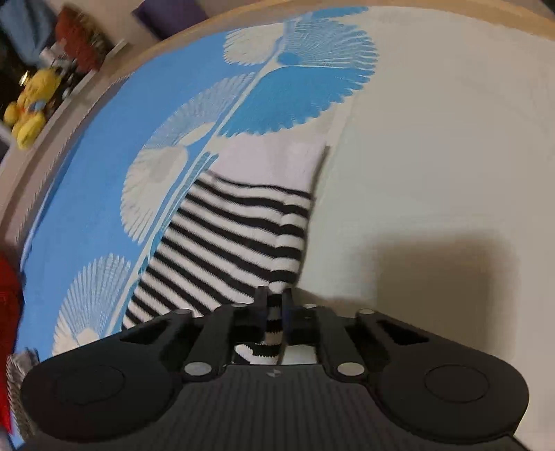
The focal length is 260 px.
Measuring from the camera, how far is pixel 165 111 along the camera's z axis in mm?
382

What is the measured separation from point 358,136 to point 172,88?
1.324ft

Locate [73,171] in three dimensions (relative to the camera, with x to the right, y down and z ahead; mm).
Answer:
(-545, -170, 531)

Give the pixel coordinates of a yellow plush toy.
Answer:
(30, 108)

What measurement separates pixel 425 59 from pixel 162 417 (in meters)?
0.35

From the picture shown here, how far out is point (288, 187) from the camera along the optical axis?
0.20 meters

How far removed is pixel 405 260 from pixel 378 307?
0.03 meters

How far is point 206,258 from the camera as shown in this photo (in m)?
0.20

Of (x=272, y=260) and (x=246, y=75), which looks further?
(x=246, y=75)

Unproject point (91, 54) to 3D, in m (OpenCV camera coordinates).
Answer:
(-0.766, -0.748, 0.671)

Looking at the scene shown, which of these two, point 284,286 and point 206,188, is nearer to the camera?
point 284,286

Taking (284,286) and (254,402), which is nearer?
(254,402)

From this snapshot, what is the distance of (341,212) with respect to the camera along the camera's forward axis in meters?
0.18

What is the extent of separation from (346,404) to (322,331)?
0.112ft

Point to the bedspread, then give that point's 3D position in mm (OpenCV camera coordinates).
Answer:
[433,156], at (120, -58, 164)

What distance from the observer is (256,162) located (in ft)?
0.76

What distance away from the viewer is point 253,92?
28.9cm

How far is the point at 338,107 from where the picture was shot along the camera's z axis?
0.22 metres

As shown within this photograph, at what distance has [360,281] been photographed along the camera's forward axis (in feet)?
0.50
